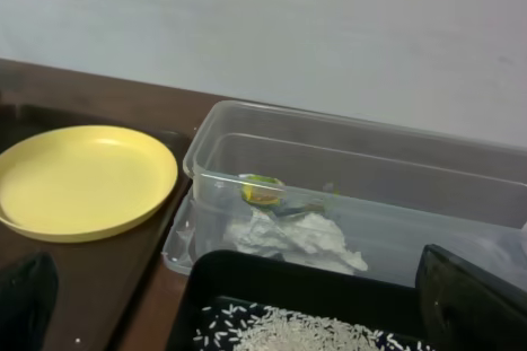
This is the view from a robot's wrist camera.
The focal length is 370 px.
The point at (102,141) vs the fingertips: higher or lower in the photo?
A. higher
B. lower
A.

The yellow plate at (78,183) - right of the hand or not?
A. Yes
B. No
B.

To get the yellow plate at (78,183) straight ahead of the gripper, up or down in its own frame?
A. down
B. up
A.

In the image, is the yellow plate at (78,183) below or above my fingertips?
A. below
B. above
B.

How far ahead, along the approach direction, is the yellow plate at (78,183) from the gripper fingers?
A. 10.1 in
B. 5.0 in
A.

